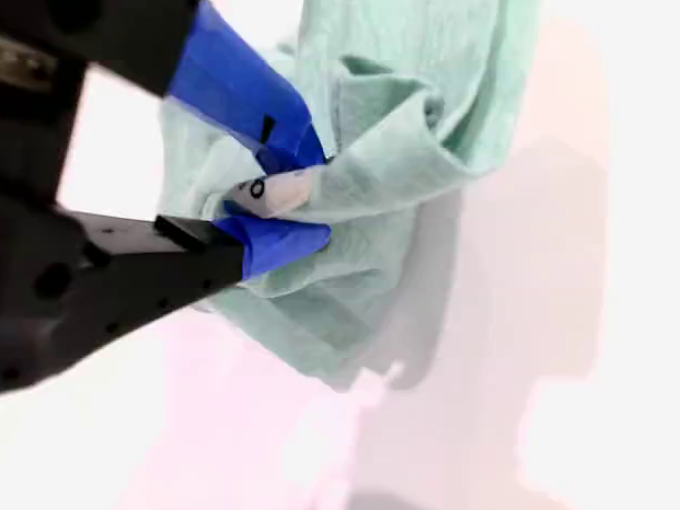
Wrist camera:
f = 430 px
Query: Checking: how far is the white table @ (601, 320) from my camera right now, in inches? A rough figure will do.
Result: It's 4 inches away.
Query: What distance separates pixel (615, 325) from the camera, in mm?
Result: The camera is 111 millimeters from pixel (615, 325).
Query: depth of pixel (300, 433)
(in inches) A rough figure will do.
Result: Pixel (300, 433) sits about 7 inches away.
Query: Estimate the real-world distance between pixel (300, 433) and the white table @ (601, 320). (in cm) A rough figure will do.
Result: That's roughly 11 centimeters.
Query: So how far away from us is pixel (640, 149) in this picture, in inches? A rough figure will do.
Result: The camera is 5 inches from pixel (640, 149).
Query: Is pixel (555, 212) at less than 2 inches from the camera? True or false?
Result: false
